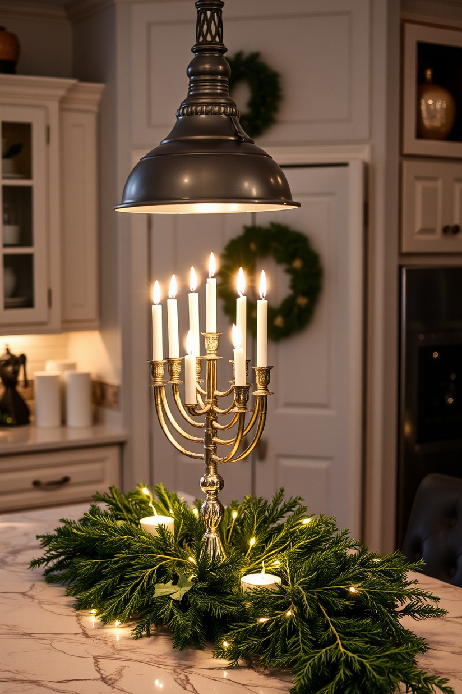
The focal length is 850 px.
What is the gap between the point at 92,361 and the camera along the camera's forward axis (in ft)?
12.7

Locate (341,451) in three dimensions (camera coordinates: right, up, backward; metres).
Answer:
(0.44, -0.42, -3.41)

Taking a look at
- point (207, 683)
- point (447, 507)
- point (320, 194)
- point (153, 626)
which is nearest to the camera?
point (207, 683)

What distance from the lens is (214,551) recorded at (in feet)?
5.14

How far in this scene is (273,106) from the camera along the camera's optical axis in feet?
11.0

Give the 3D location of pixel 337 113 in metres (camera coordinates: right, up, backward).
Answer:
(0.41, 0.91, -3.36)

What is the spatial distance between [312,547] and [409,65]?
7.97 ft

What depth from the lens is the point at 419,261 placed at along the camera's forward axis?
11.6ft

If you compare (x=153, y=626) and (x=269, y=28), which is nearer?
(x=153, y=626)

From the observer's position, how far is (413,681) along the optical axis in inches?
46.3

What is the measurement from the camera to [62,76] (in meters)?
3.91

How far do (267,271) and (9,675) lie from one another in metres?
2.37

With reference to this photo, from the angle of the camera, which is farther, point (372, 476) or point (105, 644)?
point (372, 476)

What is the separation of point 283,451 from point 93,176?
1.45m

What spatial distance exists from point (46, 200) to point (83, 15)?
855mm

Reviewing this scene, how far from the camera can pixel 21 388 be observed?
3.95 metres

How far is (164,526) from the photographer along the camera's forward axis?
163 centimetres

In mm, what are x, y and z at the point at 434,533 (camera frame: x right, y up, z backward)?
(477, -437, -2001)

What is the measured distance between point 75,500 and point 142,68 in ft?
5.82

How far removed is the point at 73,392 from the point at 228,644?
7.97 ft

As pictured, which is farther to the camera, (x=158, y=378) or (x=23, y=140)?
(x=23, y=140)

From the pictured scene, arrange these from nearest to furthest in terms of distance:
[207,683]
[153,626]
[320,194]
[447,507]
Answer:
1. [207,683]
2. [153,626]
3. [447,507]
4. [320,194]

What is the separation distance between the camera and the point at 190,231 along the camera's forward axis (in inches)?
137
